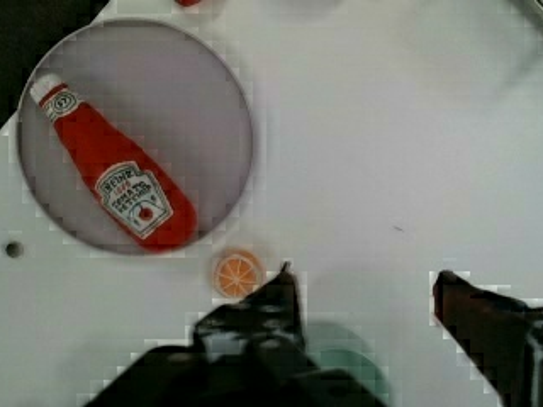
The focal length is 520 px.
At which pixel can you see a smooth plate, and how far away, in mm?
(214, 109), 556 mm

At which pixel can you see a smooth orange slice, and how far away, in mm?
(238, 273), 564 mm

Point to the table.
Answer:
[409,160]

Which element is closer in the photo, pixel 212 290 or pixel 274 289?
pixel 274 289

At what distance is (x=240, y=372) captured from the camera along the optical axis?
0.335ft

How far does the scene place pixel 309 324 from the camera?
566 millimetres

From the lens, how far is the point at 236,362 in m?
0.105

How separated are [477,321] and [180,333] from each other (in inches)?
18.01

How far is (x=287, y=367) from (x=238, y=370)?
1.1 centimetres

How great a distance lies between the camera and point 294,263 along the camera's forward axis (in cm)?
56.8

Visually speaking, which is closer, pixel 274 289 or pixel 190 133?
pixel 274 289

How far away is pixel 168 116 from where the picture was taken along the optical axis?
55.0cm

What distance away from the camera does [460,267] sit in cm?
57.3

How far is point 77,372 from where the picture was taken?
22.06 inches

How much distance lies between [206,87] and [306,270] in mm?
223

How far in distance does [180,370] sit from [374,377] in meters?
0.504

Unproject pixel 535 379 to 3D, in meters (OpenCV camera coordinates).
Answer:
(0.060, 0.040, 0.120)

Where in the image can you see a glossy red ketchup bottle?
[116, 192]

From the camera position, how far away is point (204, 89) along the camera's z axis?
1.819ft

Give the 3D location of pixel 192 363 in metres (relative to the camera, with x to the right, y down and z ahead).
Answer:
(-0.015, 0.032, 0.104)
